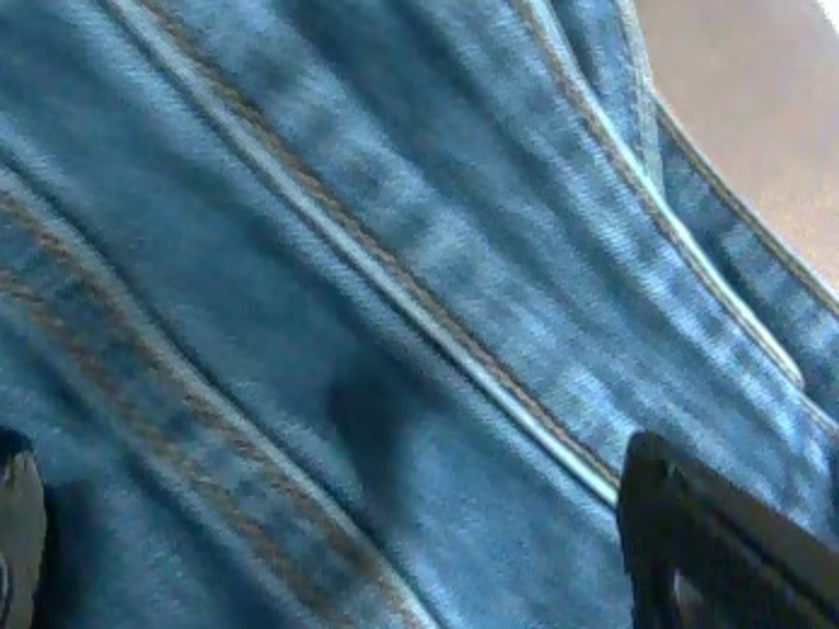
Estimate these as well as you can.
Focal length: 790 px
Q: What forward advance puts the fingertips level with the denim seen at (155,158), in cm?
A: 11.8
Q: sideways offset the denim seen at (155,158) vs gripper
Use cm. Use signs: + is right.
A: -4.7
